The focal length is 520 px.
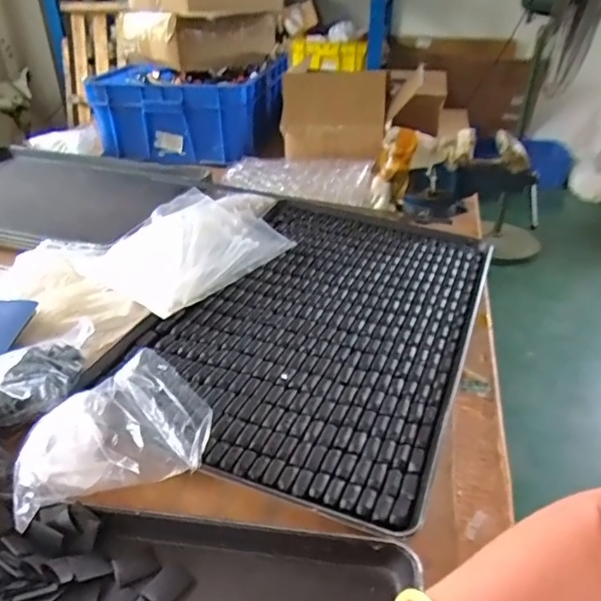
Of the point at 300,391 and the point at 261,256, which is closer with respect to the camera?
the point at 300,391

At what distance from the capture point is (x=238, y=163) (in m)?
1.261

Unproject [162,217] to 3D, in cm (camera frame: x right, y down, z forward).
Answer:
(-22.5, -13.6, 85.2)

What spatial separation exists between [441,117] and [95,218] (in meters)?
1.246

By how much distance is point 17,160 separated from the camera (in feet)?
4.118

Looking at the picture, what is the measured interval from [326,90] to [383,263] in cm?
53.3

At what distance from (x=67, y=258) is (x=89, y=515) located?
510mm

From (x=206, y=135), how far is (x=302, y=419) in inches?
37.85

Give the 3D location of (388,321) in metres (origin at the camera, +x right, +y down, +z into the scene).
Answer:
(0.118, 0.028, 0.700)

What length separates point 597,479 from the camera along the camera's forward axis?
1.495 m

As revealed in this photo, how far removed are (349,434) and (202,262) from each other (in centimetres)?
34.6

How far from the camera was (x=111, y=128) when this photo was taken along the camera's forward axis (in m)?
1.326

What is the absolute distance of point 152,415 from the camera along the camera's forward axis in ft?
1.564

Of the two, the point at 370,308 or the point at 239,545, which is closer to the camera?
the point at 239,545

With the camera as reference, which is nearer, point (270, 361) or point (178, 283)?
point (270, 361)

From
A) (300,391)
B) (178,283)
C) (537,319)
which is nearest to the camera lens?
(300,391)

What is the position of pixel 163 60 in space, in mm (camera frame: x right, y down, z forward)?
(-343, -604, 1311)

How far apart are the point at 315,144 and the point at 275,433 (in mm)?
915

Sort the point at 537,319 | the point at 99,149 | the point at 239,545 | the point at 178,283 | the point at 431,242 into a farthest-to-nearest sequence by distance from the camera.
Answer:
the point at 537,319 > the point at 99,149 > the point at 431,242 > the point at 178,283 > the point at 239,545

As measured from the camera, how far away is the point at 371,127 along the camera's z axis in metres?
1.213

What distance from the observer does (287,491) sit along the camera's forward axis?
47.8cm

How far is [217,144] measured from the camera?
4.349 ft

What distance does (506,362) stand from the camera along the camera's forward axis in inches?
74.12
